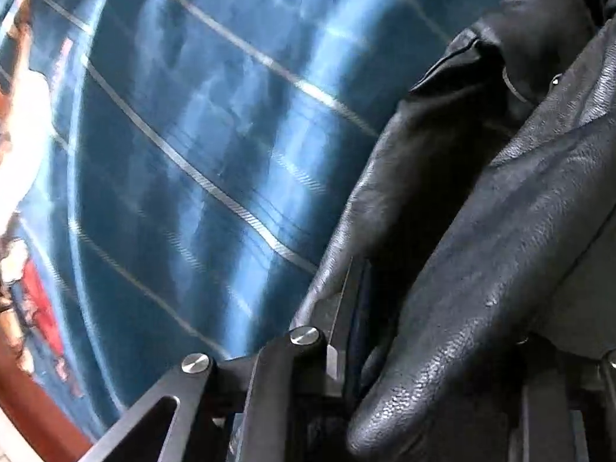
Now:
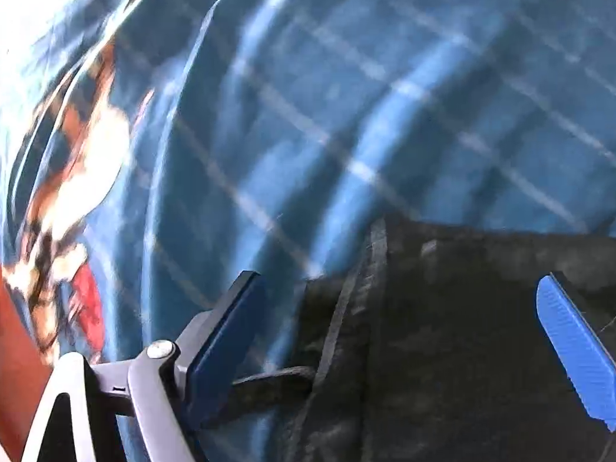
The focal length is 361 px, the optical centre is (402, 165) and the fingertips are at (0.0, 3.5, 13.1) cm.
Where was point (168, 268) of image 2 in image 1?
[99, 253]
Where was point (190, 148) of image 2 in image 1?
[109, 99]
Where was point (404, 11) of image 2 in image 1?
out of view
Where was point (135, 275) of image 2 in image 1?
[69, 266]
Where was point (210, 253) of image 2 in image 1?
[145, 228]
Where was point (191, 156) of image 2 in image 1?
[111, 109]
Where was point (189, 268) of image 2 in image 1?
[121, 249]
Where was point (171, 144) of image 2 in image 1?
[85, 98]
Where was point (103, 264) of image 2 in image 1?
[43, 257]
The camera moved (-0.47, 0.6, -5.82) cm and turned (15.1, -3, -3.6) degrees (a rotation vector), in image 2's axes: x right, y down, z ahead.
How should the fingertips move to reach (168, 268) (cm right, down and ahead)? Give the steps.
Match in image 1: (99, 253)
Lens distortion: too large to triangulate
Depth ≈ 17.9 cm
Right of the camera ≈ -14.2 cm
Down from the camera ≈ 6.3 cm
From the fingertips = (right, down, depth) - fingertips = (-14.2, 6.3, 17.9) - (0.0, 3.5, 13.1) = (-14.2, 2.8, 4.8) cm
Between the fingers? no
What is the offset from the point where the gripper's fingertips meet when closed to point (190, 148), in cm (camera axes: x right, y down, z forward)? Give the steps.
Match in image 1: (109, 99)
Lens distortion: too large to triangulate
Depth ≈ 21.6 cm
Right of the camera ≈ -14.5 cm
Down from the camera ≈ -1.1 cm
From the fingertips = (right, down, depth) - fingertips = (-14.5, -1.1, 21.6) - (0.0, 3.5, 13.1) = (-14.5, -4.6, 8.5) cm
Between the fingers? no
